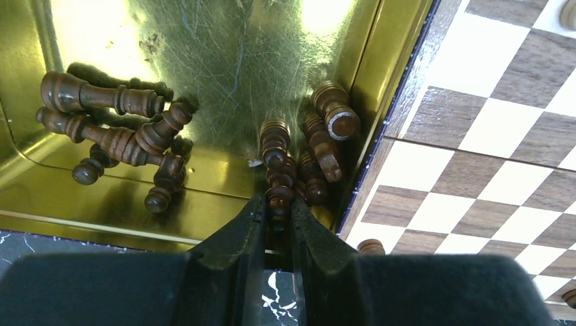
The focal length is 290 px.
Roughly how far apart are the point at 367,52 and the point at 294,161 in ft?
0.184

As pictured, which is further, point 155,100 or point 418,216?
point 418,216

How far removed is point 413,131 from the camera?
0.142m

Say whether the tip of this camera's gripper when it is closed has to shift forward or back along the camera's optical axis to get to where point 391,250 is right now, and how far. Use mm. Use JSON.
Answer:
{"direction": "forward", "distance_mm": 43}

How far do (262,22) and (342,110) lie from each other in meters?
0.047

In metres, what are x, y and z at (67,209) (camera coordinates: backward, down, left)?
(-0.131, 0.020, 0.097)

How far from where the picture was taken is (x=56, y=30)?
0.120 meters

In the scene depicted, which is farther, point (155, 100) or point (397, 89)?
point (155, 100)

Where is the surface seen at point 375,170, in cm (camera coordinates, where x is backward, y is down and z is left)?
(-15.4, 0.3, -4.9)

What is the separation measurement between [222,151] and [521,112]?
0.146 meters

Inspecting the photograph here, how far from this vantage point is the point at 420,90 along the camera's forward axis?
0.130m

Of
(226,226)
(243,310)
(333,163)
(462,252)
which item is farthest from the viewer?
(462,252)

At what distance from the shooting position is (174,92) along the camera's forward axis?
0.437 ft

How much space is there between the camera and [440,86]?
12.9 cm

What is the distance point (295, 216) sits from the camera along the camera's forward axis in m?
0.109

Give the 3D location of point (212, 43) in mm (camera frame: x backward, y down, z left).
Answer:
(-120, -50, 29)

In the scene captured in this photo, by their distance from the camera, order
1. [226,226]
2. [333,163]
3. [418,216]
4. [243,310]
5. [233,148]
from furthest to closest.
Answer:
[418,216], [233,148], [333,163], [226,226], [243,310]

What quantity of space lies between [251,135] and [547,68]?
13.5 cm

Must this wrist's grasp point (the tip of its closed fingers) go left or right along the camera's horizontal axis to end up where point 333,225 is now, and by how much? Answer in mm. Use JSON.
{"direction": "right", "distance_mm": 26}

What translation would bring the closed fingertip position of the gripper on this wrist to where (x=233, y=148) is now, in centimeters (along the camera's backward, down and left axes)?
(0.0, -2.7, 2.3)

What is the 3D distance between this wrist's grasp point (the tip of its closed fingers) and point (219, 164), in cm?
3.6

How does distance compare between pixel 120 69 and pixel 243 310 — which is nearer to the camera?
pixel 243 310

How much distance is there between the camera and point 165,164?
0.139 metres

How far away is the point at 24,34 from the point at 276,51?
10.6 cm

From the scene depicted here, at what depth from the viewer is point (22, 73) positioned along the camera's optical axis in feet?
0.419

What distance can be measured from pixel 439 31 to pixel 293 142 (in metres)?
0.077

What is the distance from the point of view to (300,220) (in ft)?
0.344
